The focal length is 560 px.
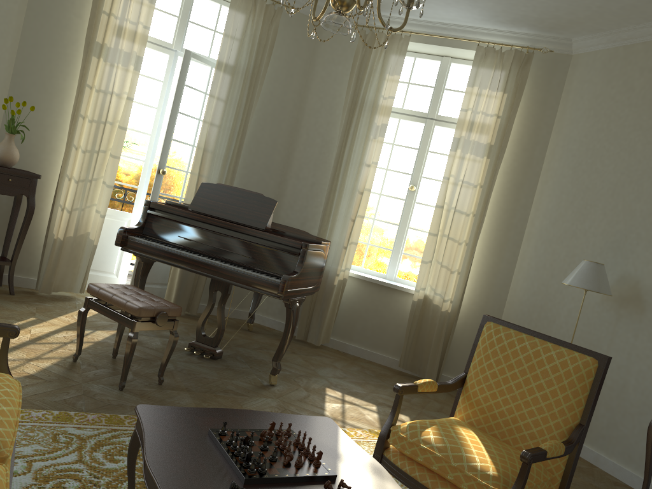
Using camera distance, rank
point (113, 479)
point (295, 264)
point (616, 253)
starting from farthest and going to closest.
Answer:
point (616, 253)
point (295, 264)
point (113, 479)

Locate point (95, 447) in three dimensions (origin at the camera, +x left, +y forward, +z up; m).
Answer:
(1.14, 2.80, -1.00)

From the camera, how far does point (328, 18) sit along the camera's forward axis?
88.8 inches

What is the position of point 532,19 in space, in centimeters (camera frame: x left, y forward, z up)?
(-190, 519, 207)

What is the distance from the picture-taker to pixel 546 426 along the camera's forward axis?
8.53ft

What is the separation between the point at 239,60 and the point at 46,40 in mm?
1807

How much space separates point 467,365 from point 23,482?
2.14m

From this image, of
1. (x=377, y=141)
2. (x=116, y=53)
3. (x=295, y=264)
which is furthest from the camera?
(x=377, y=141)

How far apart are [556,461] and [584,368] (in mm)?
436

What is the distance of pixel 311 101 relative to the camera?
20.9 ft

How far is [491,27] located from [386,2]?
3.49 ft

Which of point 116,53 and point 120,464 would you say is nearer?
point 120,464

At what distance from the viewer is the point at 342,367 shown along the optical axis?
550 cm

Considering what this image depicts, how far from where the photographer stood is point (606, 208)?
4.83m

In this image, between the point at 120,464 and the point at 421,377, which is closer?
the point at 120,464

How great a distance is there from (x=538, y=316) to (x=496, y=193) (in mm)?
1289

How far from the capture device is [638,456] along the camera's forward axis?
13.7 feet

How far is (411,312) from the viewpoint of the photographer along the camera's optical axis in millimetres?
5723

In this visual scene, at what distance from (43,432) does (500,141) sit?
459 centimetres

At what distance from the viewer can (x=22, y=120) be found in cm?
527

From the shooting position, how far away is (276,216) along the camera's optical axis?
645 centimetres

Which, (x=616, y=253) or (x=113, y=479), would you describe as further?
(x=616, y=253)

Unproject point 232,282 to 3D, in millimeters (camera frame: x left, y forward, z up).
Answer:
(698, 4195, -281)
